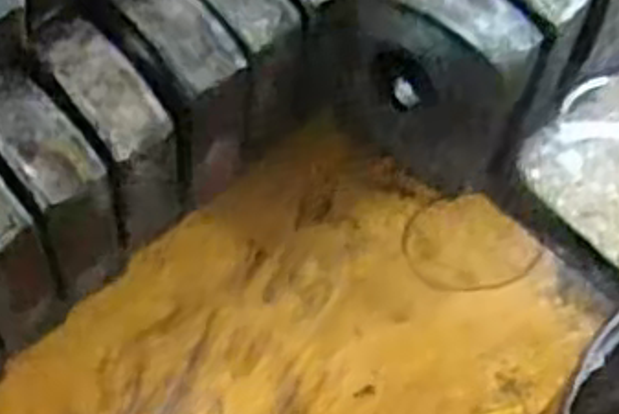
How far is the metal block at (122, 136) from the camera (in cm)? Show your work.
Opposite edges: (72, 18), (170, 225)
Physical size ≈ 20.5 cm
Size in pixels = sqrt((170 - 72)^2 + (225 - 18)^2) = 229 px
Focal length ≈ 1130 px
Depth = focal length * physical size / size in pixels = 1130 * 20.5 / 229 = 101.2 cm
